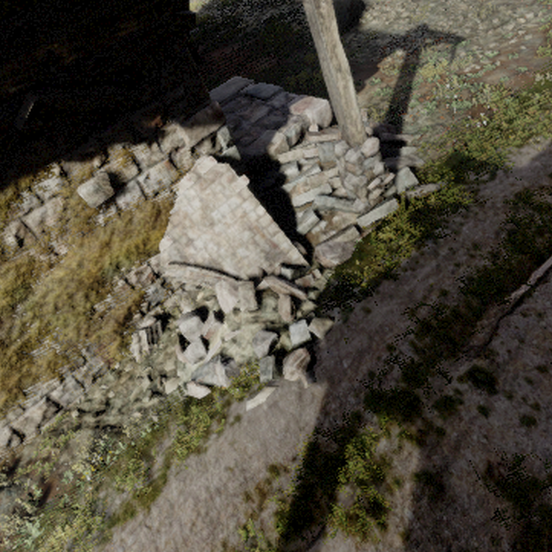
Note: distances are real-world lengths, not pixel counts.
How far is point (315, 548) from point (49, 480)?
4009 mm

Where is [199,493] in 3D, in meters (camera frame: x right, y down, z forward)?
(-0.84, 2.36, 6.11)

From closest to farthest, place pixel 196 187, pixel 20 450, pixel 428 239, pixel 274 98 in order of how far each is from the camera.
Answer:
pixel 428 239 → pixel 196 187 → pixel 20 450 → pixel 274 98

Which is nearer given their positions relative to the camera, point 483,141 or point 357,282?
point 357,282

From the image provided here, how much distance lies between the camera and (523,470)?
485cm

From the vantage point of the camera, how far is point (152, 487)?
6.44m

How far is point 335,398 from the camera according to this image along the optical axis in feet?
20.1

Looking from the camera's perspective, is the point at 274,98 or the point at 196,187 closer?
the point at 196,187

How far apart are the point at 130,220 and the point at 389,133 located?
4.79 metres

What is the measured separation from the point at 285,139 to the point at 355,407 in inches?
192

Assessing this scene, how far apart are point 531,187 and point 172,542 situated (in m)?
6.36

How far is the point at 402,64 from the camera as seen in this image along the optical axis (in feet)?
33.6

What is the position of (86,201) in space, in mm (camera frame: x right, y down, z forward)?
(-2524, -1056, 6661)

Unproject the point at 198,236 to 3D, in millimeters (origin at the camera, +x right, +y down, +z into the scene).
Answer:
(-1184, -670, 7624)

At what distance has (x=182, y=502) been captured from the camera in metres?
6.13

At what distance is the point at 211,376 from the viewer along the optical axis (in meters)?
6.98

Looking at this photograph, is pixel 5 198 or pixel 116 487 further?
pixel 116 487

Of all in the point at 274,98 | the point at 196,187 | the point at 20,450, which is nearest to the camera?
the point at 196,187

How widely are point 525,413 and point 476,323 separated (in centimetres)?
117

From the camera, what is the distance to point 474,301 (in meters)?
6.13

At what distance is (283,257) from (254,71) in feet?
27.3

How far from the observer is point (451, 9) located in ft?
36.3

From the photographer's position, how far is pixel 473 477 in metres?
5.02
